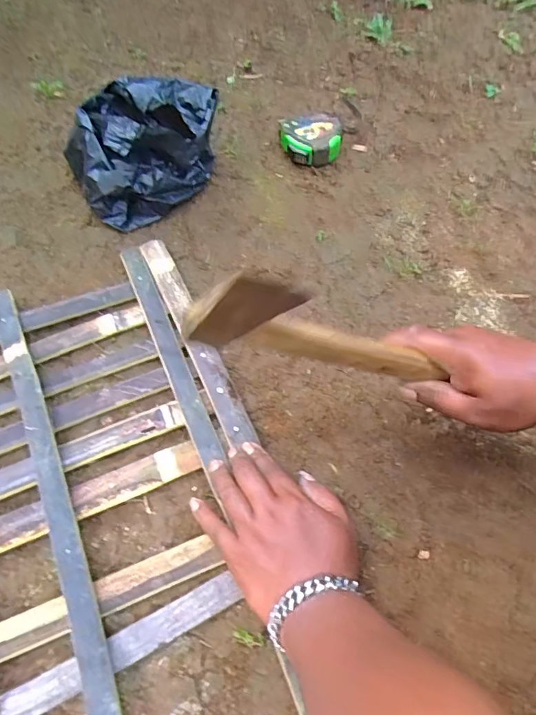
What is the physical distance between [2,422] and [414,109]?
690mm

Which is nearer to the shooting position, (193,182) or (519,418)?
(519,418)

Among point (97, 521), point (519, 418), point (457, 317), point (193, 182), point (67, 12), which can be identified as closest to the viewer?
point (519, 418)

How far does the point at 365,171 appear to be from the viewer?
65.5cm

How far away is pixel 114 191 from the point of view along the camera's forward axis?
0.570 metres

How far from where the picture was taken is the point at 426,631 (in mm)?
401

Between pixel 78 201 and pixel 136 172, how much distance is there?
0.119m

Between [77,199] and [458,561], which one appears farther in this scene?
[77,199]

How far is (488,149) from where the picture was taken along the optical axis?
657 mm

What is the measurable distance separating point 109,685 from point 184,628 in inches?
2.60

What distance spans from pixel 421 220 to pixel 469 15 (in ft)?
1.578

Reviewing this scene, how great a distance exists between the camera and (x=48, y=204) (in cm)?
64.3

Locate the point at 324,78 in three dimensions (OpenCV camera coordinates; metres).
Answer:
(0.090, -0.446, 0.758)

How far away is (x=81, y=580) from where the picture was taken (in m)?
0.395

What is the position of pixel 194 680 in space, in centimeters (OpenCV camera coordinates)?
(-6.0, 26.3, 38.5)

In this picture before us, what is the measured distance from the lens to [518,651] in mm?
392

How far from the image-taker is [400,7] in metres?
0.860

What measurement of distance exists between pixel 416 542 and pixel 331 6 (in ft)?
3.039

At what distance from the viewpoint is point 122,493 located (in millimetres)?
448

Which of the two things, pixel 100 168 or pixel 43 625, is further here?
pixel 100 168

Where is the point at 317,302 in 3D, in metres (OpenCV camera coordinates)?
(0.058, -0.064, 0.548)

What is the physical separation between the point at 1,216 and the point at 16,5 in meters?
0.585

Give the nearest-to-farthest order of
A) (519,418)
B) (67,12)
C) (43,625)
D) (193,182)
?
(519,418), (43,625), (193,182), (67,12)
